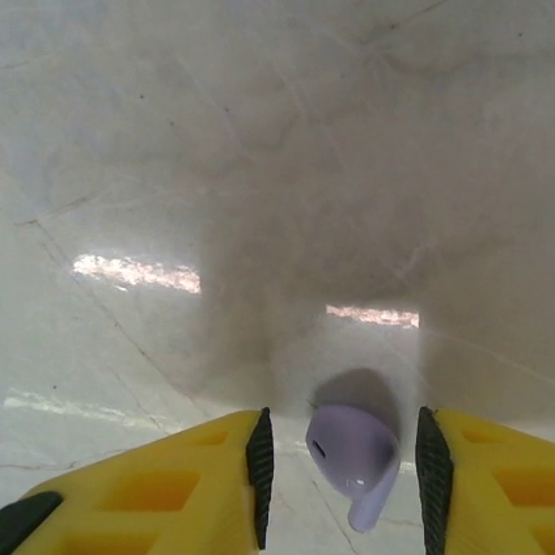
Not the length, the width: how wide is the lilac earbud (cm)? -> 1.5
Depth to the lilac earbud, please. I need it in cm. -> 9.3
